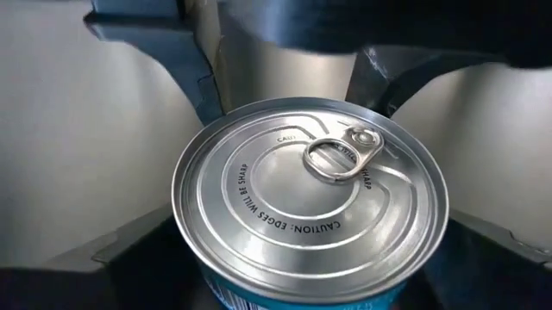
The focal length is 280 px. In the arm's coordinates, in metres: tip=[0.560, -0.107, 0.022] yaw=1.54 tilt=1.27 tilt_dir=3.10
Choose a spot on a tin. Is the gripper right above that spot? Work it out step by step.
Tin: at (310, 216)
Where the gripper would land: (304, 206)
Gap right in the picture ≈ -0.001 m
Gap up in the picture ≈ -0.018 m
Picture right, in the arm's axes = (cos(yaw), sin(yaw)) = (cos(1.54), sin(1.54)) = (0.031, 1.000)
Picture up, in the arm's axes = (-sin(yaw), cos(yaw)) = (-1.000, 0.031)
Move = gap right · picture right + gap up · picture up = -0.001 · (0.031, 1.000) + (-0.018) · (-1.000, 0.031) = (0.018, -0.002) m
Target = tip + move = (0.560, -0.107) + (0.018, -0.002) = (0.578, -0.109) m
Length of the move = √(0.018² + (-0.002)²) = 0.018 m
Lined up (within 0.02 m)? 0.018 < 0.02, so yes
